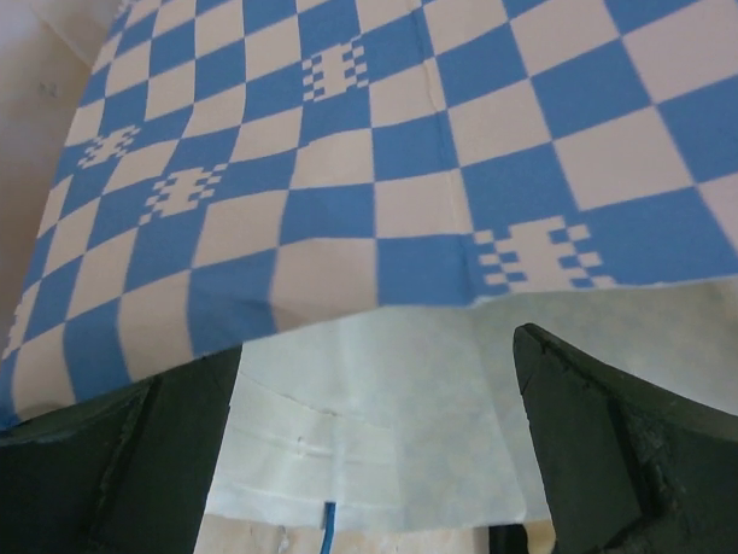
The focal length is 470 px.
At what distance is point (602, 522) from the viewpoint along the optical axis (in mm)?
91

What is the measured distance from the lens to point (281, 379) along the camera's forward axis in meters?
0.221

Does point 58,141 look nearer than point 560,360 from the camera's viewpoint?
No

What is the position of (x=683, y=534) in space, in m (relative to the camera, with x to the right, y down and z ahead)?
(0.046, 0.038, 0.068)

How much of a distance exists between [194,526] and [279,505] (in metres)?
0.107

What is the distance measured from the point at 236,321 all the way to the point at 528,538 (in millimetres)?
467

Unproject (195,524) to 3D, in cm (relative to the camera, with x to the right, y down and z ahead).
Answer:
(-4.2, 6.1, 11.5)

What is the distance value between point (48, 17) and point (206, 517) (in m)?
0.180

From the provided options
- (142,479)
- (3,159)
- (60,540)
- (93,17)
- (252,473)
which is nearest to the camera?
(60,540)

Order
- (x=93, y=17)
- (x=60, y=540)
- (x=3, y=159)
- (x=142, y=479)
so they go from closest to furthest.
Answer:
(x=60, y=540) < (x=142, y=479) < (x=3, y=159) < (x=93, y=17)

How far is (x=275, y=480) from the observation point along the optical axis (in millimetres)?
213

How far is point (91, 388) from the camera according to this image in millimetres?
93

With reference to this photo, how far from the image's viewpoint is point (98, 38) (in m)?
0.160

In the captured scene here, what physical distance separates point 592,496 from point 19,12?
0.199 m

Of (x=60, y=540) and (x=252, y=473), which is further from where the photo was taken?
(x=252, y=473)

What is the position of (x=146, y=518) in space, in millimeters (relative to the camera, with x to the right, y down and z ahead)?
(-43, 47, 92)

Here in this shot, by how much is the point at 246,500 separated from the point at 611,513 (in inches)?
6.12

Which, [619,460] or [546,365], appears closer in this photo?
[619,460]

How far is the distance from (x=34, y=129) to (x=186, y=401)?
3.85 inches

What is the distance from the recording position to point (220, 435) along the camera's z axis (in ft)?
0.436

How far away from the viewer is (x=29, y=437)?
2.49 inches

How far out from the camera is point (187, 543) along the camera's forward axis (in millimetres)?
111

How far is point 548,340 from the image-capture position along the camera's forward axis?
12.4 cm
